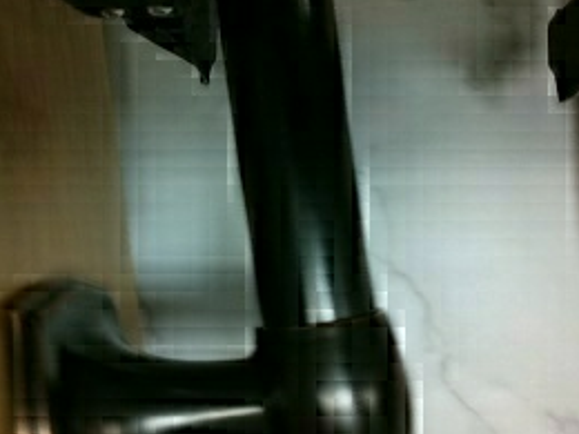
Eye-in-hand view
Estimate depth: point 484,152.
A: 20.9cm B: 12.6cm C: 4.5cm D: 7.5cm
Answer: A
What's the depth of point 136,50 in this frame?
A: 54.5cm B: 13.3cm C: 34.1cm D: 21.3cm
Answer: D
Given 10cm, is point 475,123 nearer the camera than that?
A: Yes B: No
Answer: B
